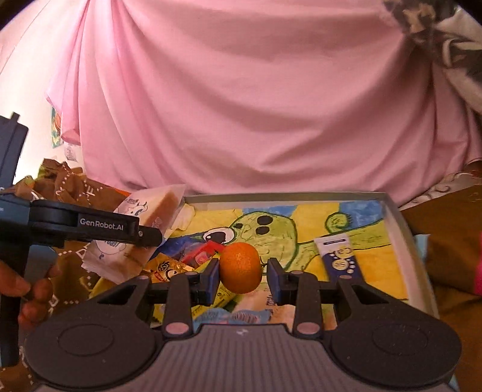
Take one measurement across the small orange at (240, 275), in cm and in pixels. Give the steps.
Real span ≈ 3.3 cm
Edges: (240, 242), (240, 294)
Apparent span = 294 − 242 = 52 px
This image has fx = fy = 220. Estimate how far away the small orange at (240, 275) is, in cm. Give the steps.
Distance from the camera = focal length × real span / apparent span = 220 × 3.3 / 52 = 14.0 cm
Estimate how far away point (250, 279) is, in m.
0.130
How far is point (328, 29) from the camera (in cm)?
27.4
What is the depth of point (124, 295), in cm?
7.5
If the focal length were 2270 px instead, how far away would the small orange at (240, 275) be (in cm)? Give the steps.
Distance from the camera = focal length × real span / apparent span = 2270 × 3.3 / 52 = 144.1 cm
